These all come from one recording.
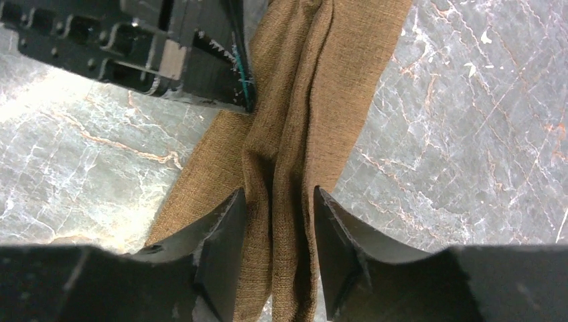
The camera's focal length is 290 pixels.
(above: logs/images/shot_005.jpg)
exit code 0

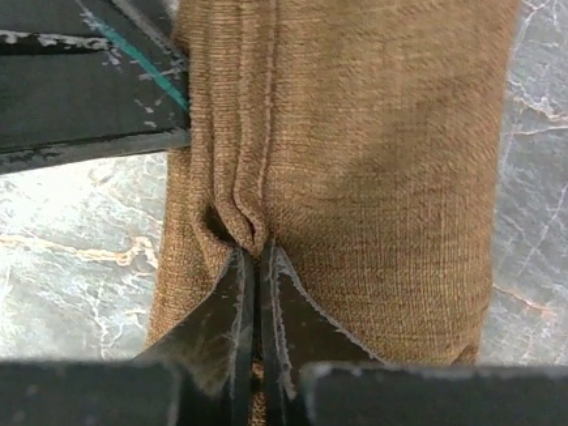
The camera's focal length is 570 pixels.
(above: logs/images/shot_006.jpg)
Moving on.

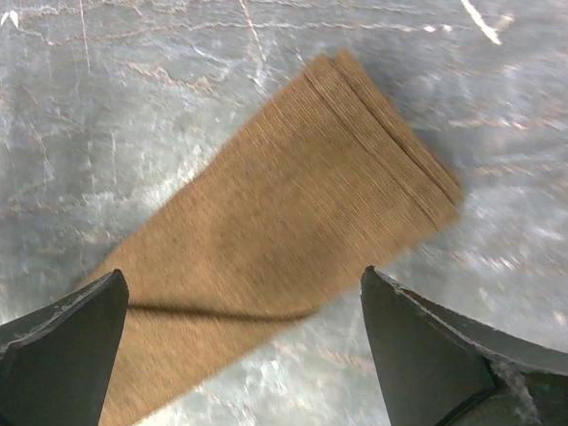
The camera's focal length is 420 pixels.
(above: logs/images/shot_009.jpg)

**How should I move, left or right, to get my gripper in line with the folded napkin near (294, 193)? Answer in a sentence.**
The answer is right.

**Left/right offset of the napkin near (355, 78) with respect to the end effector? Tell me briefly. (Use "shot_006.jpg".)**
About 2.4 centimeters to the right.

